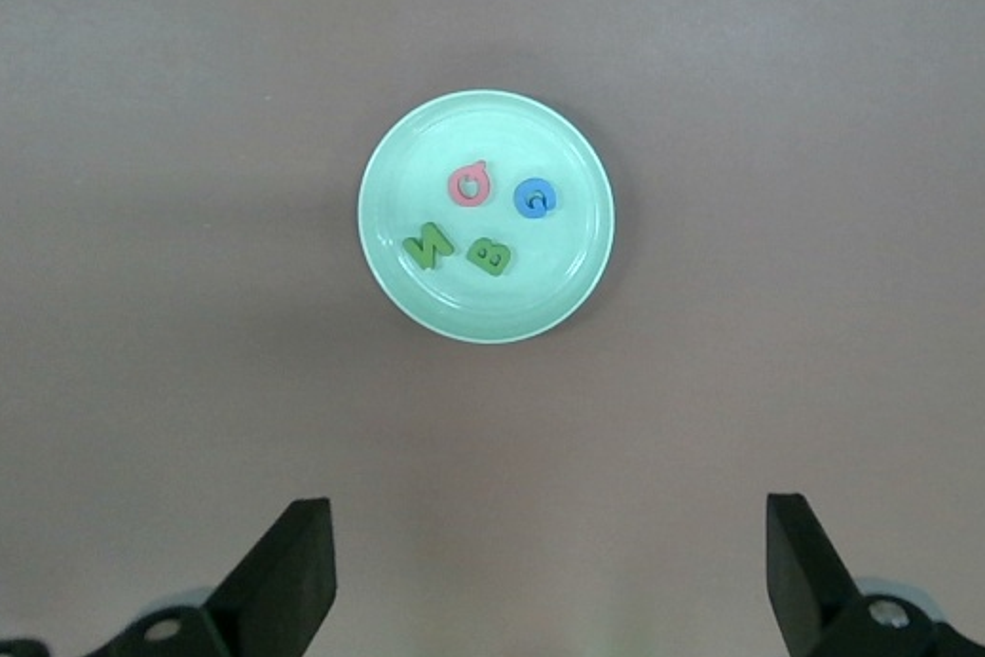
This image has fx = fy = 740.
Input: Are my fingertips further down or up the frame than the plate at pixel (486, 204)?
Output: down
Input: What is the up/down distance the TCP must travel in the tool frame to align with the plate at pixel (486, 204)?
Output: up 3.9 centimetres
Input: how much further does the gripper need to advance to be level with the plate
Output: 43.1 centimetres
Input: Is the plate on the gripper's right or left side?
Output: left
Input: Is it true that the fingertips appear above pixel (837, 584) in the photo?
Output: yes
